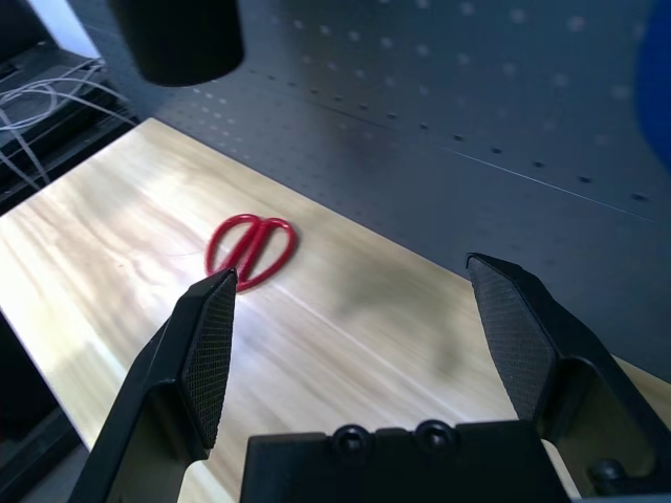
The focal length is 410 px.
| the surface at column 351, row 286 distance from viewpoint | 0.363 m |
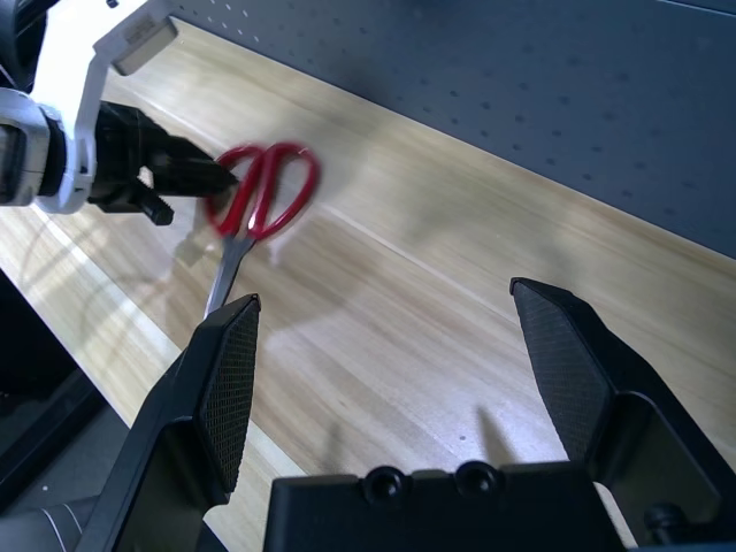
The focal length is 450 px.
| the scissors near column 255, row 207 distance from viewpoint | 0.323 m |
